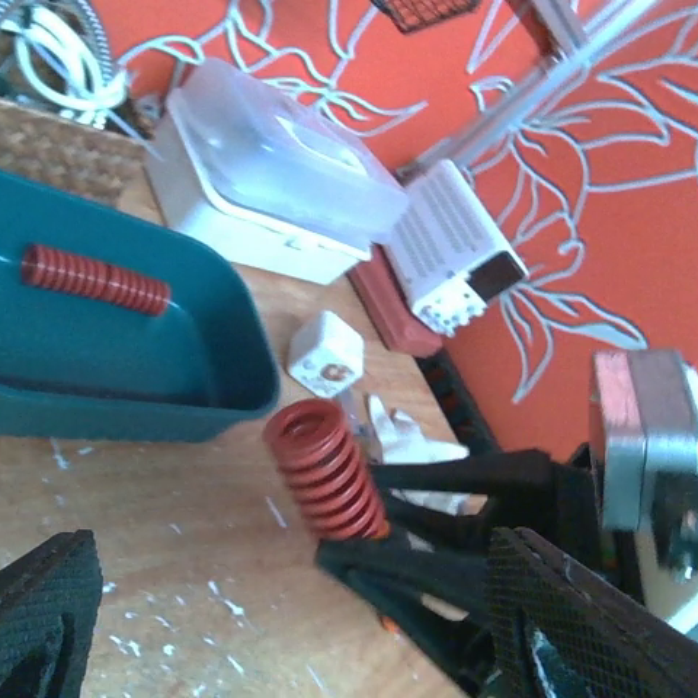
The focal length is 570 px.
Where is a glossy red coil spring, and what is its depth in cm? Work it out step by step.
Position in the image: (50, 268)
Opposite edges: (22, 261), (169, 298)
Span in pixels = √((169 − 22)² + (298 − 261)²) = 152 px
Real span ≈ 10.9 cm
Depth = focal length × real span ÷ span in pixels = 570 × 10.9 ÷ 152 = 40.9 cm
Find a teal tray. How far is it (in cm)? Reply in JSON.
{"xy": [5, 356], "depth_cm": 34.9}
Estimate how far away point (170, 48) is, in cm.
57.4
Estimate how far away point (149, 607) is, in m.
0.326
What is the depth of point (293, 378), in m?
0.560
